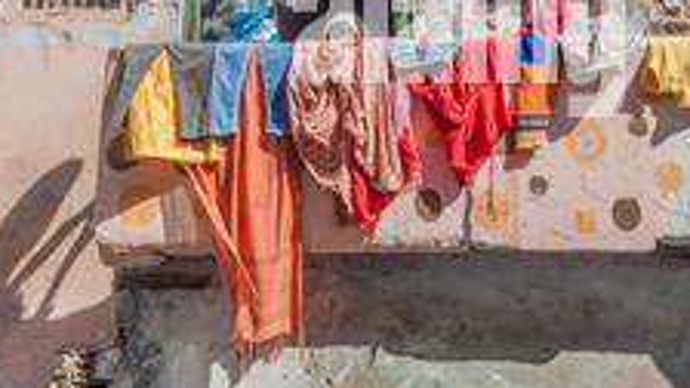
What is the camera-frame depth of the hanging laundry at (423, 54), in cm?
518.0
